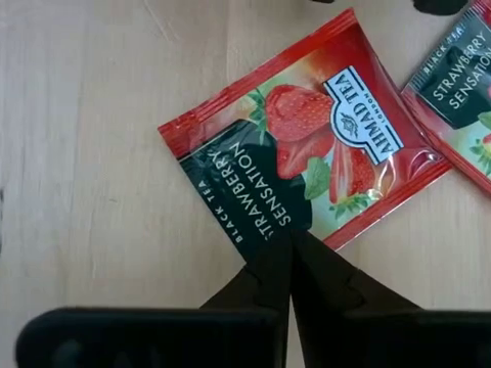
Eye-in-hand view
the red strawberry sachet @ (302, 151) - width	7.5 cm.
